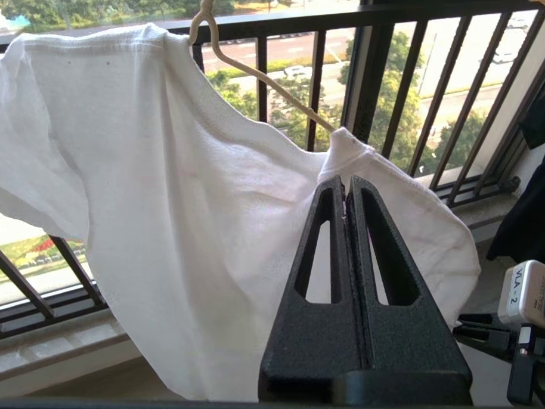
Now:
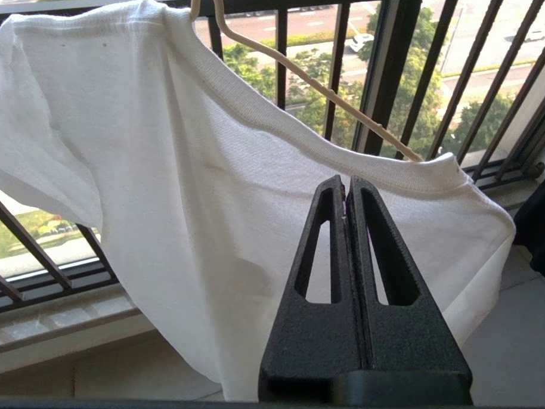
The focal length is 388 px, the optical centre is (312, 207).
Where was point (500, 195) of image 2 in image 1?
[479, 209]
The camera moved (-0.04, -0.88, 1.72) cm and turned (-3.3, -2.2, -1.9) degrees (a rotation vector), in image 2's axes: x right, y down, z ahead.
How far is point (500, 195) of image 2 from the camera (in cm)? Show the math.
In image 1: (479, 209)
Lens distortion: small
Without the rotation = (479, 209) rotated by (3.3, 2.2, 1.9) degrees = (497, 192)
Disparity in x = 497 − 500 = -3 px, too small to triangulate
Depth ≈ 145.6 cm
